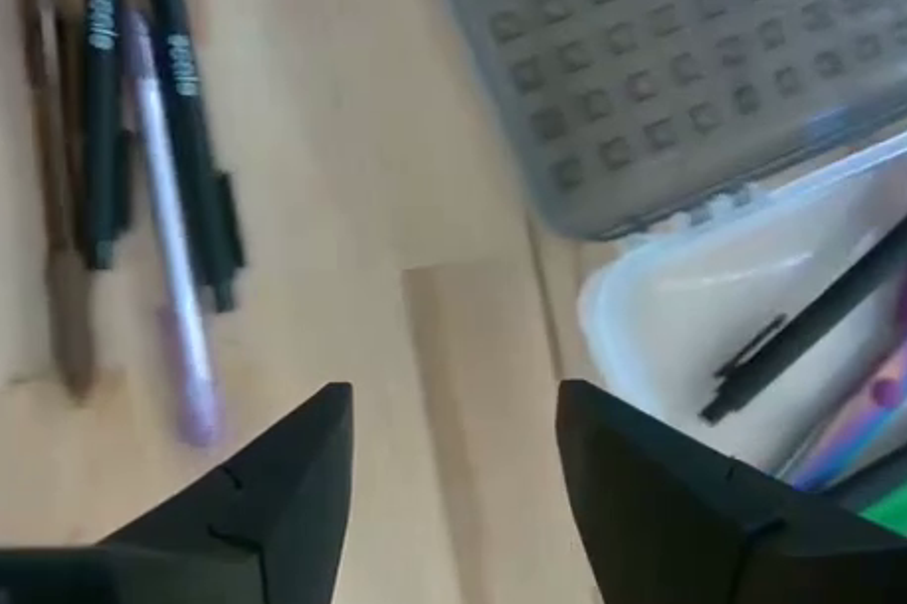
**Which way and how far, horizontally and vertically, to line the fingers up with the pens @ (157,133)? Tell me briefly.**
Adjust 3.4 in to the left and 1.5 in up.

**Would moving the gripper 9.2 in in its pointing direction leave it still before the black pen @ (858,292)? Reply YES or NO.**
NO.

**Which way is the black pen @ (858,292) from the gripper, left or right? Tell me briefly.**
For the black pen @ (858,292), it's right.

